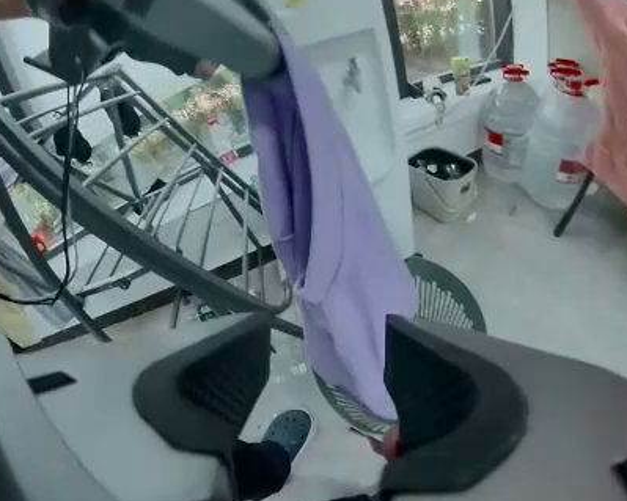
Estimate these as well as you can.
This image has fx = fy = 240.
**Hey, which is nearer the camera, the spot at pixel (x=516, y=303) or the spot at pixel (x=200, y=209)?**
the spot at pixel (x=516, y=303)

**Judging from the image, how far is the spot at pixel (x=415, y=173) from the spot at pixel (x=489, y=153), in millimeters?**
roughly 446 millimeters

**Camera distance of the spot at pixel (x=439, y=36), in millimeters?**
roughly 866 millimeters

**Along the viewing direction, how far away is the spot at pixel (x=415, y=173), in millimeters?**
roughly 839 millimeters

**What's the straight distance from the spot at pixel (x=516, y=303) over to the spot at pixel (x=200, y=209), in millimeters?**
roughly 1092 millimeters

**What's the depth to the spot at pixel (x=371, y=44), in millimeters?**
roughly 322 millimeters

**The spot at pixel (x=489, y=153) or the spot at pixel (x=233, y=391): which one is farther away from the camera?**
the spot at pixel (x=489, y=153)

